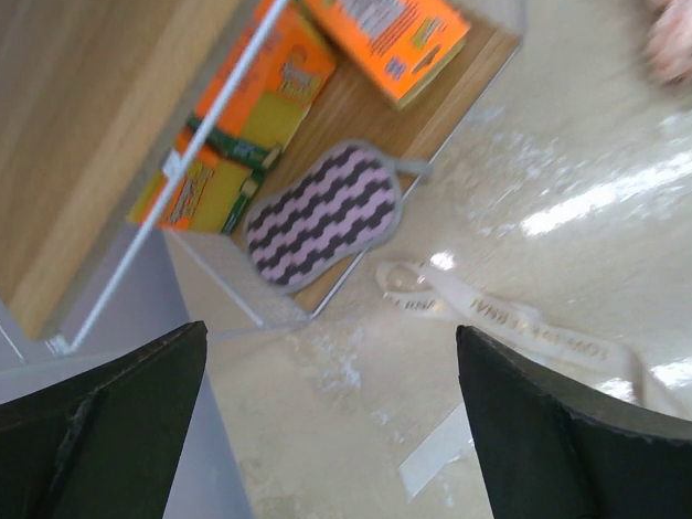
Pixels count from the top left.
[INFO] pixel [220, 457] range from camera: 43 centimeters.
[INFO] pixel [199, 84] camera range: 15 centimeters.
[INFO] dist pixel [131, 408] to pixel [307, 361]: 32 centimeters.
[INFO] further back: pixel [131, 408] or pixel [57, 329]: Pixel [57, 329].
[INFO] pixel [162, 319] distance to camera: 44 centimeters.
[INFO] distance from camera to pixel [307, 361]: 41 centimeters.
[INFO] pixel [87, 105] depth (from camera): 17 centimeters.
